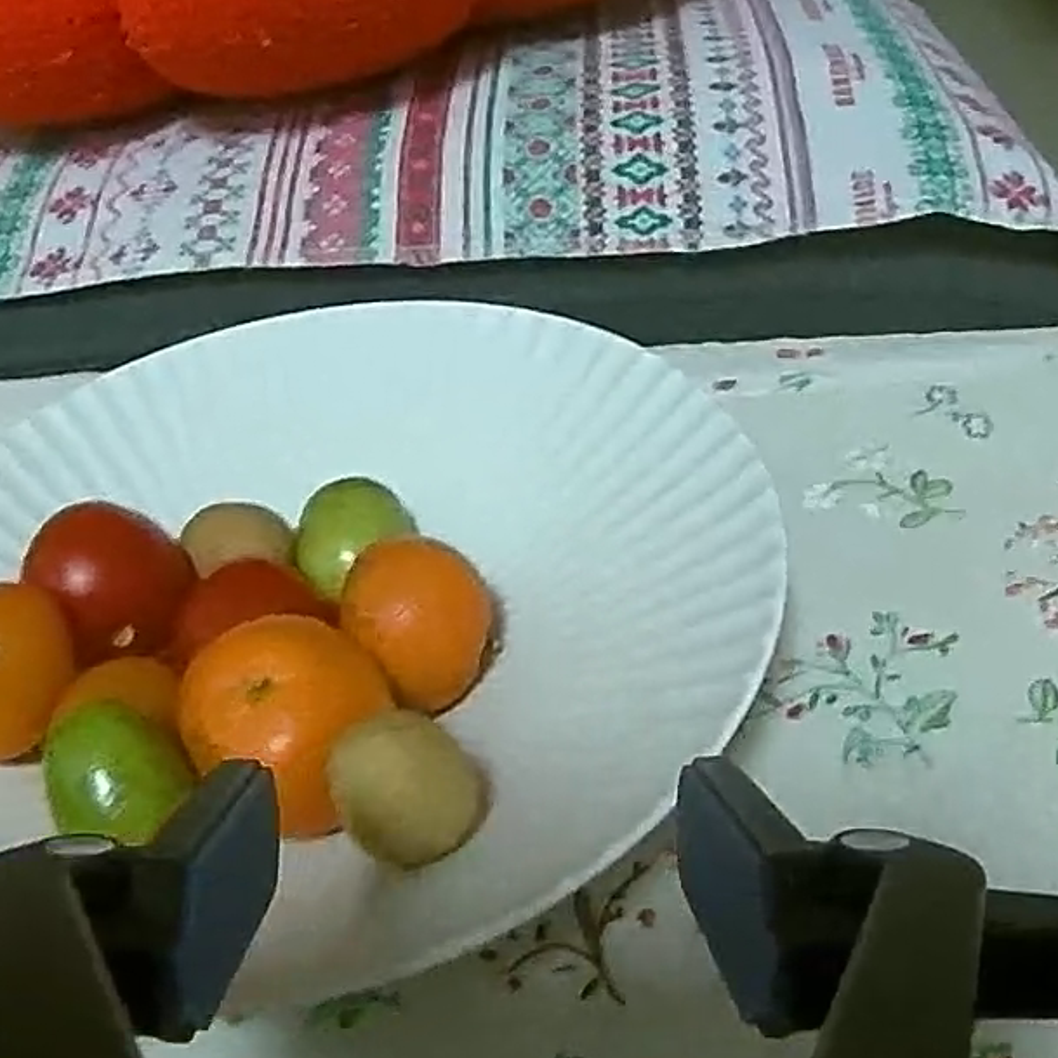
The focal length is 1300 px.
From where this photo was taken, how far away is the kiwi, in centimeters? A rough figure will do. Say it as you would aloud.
twenty-one centimetres

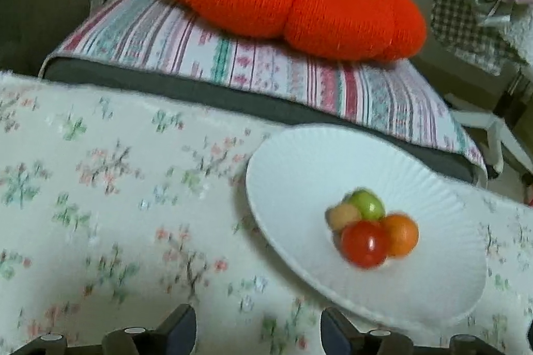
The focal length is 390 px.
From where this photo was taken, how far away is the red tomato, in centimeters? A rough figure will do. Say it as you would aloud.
twenty-eight centimetres

